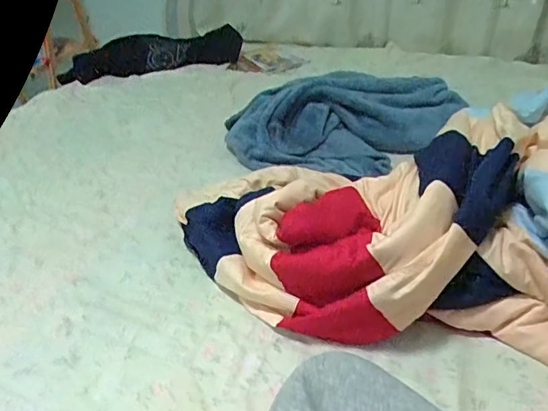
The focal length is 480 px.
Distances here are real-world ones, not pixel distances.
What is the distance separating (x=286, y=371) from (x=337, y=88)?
2.077ft

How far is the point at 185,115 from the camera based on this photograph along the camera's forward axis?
4.250ft

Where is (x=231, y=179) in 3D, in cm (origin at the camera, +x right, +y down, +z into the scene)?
(-8.3, -5.0, 92.7)

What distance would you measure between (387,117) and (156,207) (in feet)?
1.754

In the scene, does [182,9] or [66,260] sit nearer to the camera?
[66,260]

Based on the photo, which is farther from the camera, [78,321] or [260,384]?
[78,321]

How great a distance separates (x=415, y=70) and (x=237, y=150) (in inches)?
33.34

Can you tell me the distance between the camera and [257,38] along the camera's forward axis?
1.849 m

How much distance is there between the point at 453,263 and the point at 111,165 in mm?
788

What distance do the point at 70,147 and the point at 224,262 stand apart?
62.9cm

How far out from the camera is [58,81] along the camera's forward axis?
1.466 metres

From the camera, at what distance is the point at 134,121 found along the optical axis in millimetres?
1266

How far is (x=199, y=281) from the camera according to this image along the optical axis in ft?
2.439

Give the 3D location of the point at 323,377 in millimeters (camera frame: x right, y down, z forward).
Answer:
(46, 160, 444)

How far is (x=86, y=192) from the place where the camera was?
0.972 m

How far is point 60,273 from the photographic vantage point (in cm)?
77.1

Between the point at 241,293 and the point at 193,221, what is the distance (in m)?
0.192

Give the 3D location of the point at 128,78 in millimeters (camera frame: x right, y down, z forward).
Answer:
(-454, -395, 1496)

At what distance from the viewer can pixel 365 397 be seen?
16.71 inches

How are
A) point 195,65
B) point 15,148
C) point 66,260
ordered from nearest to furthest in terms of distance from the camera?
point 66,260 < point 15,148 < point 195,65

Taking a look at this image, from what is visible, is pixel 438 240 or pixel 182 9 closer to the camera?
pixel 438 240

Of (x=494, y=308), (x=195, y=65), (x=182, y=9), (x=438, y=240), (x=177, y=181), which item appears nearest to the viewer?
(x=438, y=240)

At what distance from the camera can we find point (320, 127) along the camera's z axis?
103.9cm
